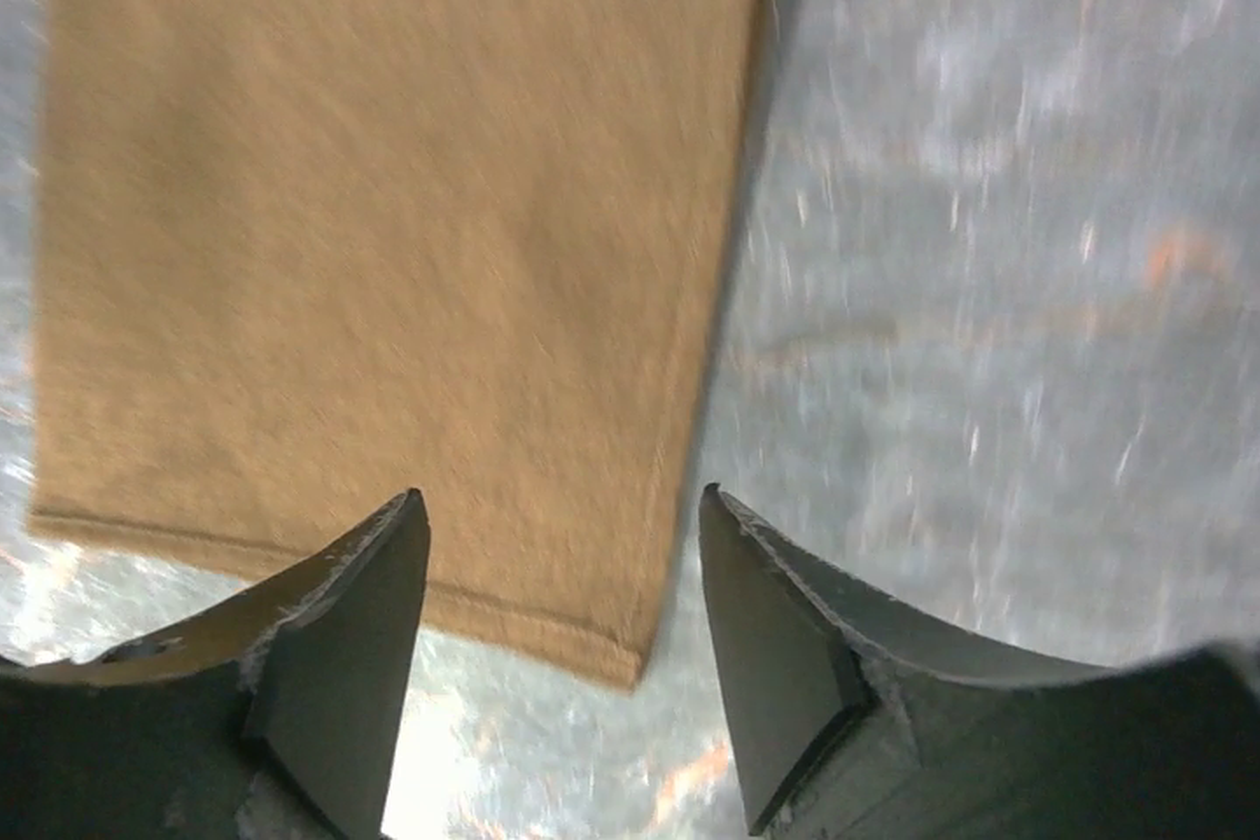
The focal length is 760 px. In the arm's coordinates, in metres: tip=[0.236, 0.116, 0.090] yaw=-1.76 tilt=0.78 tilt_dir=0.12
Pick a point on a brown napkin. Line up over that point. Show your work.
Brown napkin: at (385, 196)
Going straight down, the gripper lands at: (648, 433)
Error right in the image ≈ -0.087 m
Error up in the image ≈ 0.074 m
Image right, in the arm's axes = (cos(yaw), sin(yaw)) = (cos(-1.76), sin(-1.76)) = (-0.188, -0.982)
Image up, in the arm's axes = (-sin(yaw), cos(yaw)) = (0.982, -0.188)
Move = error right × image right + error up × image up = -0.087 × (-0.188, -0.982) + 0.074 × (0.982, -0.188) = (0.089, 0.072) m
New position = tip + move = (0.236, 0.116) + (0.089, 0.072) = (0.325, 0.188) m
Distance to move = √(0.089² + 0.072²) = 0.114 m
Lined up already (within 0.02 m)? 0.114 ≥ 0.02, so no
